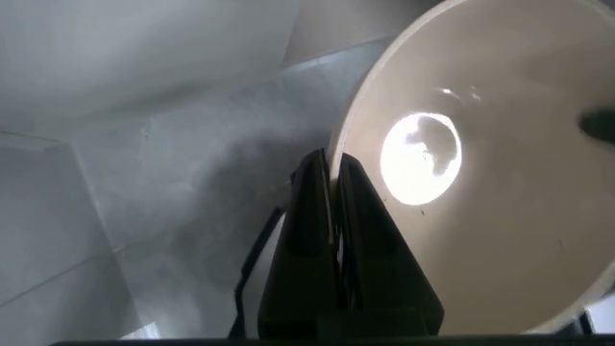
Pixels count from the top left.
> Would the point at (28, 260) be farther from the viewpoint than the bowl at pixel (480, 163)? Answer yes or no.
yes
